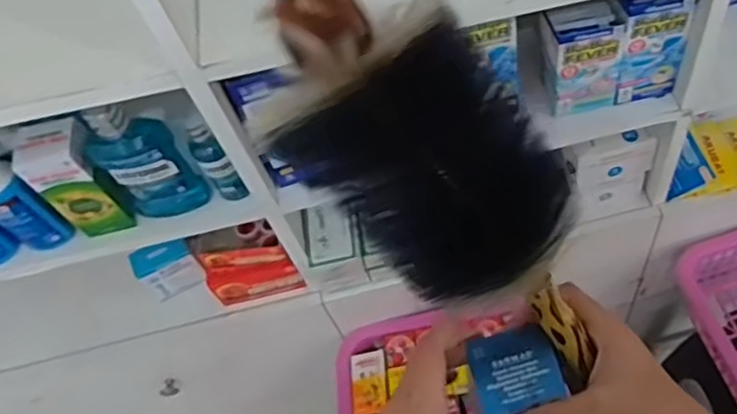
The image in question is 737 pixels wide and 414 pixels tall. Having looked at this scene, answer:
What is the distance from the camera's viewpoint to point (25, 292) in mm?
1056

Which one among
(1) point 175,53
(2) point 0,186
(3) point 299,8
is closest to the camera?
(3) point 299,8

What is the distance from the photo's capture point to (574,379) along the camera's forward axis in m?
0.452

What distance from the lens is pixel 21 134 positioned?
27.67 inches

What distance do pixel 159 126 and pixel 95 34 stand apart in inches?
3.90

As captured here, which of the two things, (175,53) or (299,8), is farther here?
(175,53)

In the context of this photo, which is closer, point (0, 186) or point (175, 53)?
point (175, 53)

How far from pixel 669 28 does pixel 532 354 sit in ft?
1.345

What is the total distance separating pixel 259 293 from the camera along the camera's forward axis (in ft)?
3.063

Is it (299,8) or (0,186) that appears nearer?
(299,8)

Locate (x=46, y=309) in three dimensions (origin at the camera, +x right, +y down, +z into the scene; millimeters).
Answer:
(-449, 144, 1078)

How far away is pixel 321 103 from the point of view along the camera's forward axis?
345mm

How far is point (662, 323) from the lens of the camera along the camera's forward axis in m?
1.298

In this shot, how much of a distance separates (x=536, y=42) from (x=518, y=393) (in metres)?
0.454

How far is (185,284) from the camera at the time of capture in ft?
3.145

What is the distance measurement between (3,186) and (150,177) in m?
0.125

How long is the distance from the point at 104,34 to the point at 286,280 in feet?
1.272

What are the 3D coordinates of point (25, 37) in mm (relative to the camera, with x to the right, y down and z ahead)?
(-306, -157, 680)

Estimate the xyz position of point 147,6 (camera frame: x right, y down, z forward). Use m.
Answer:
(-0.159, -0.150, 0.532)

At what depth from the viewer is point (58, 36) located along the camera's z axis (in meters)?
0.677

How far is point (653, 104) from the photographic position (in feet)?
2.428

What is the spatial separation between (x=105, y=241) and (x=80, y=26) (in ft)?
0.847

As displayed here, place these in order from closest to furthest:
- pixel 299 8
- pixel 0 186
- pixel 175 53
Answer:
pixel 299 8 → pixel 175 53 → pixel 0 186
